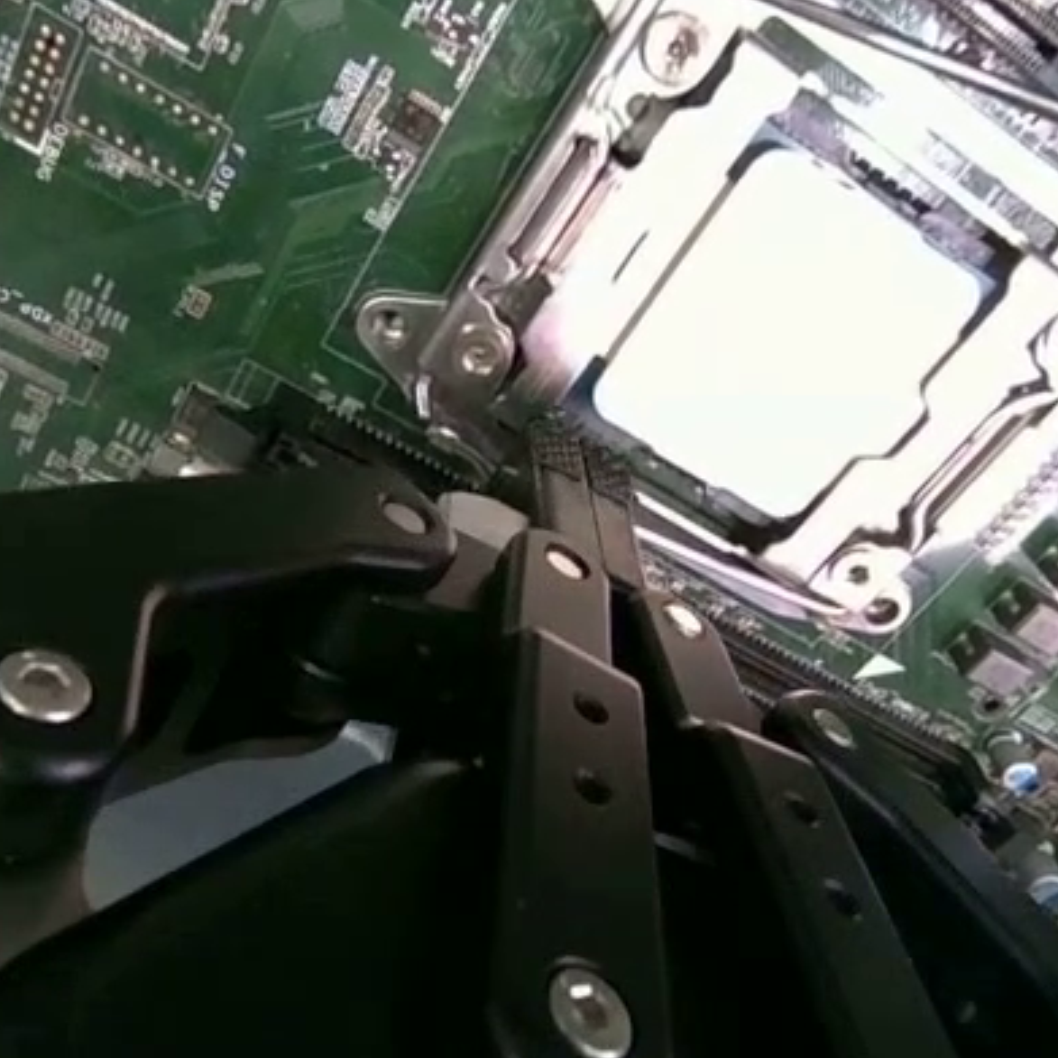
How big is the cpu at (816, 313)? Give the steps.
True size: about 4.3 cm
Edge pixels: (702, 477), (889, 209)
Size in pixels = sqrt((889 - 702)^2 + (477 - 209)^2) = 327 px
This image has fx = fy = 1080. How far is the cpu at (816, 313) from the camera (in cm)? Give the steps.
Distance from the camera = focal length * true size / size in pixels = 1080 * 4.3 / 327 = 14.2 cm
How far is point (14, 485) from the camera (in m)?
0.170
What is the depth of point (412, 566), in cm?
10.8
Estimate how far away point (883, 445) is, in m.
0.157
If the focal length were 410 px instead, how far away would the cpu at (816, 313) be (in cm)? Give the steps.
Distance from the camera = focal length * true size / size in pixels = 410 * 4.3 / 327 = 5.4 cm
